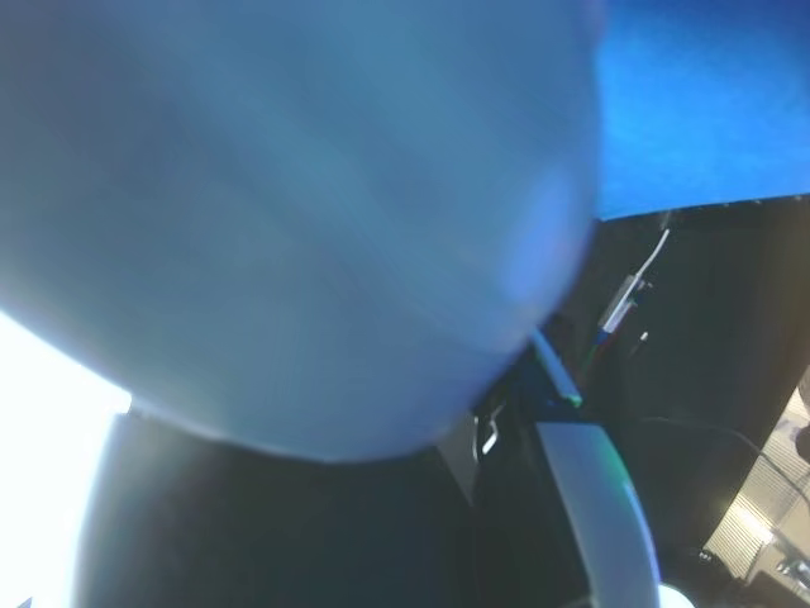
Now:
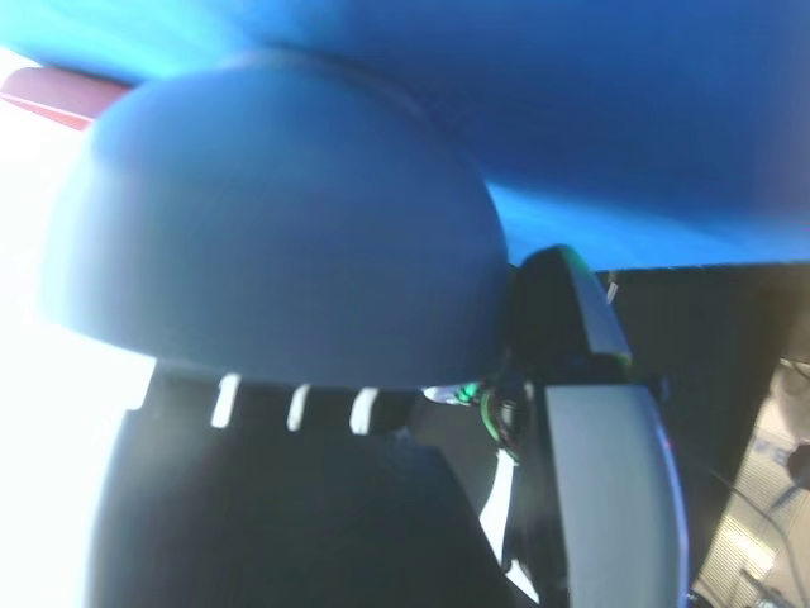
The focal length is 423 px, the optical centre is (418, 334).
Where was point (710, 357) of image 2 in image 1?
[757, 319]
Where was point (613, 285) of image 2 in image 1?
[666, 232]
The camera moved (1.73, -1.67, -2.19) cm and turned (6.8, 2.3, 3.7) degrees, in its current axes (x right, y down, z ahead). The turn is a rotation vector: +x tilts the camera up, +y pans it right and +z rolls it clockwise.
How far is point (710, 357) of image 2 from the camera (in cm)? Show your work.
Match in image 1: (757, 319)
Lens distortion: too large to triangulate
Depth by eye ≈ 64.5 cm
